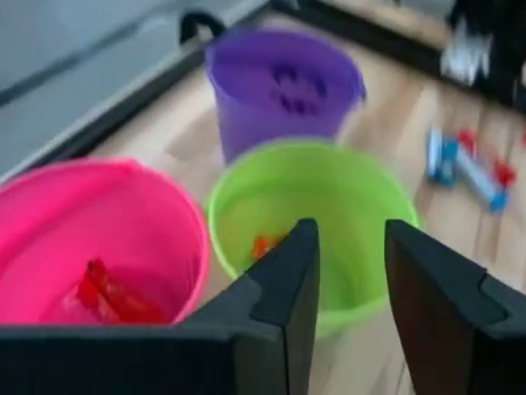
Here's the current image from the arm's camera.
Operator: Scanning the photo from its left edge to its right, does the centre come before or after the round pink plastic cup seen at (88, 210)?
Robot: after
Operator: If you walked around to the far side and faced the camera, would the round pink plastic cup seen at (88, 210) be on your right or left relative to the green cup seen at (301, 179)?
Robot: right
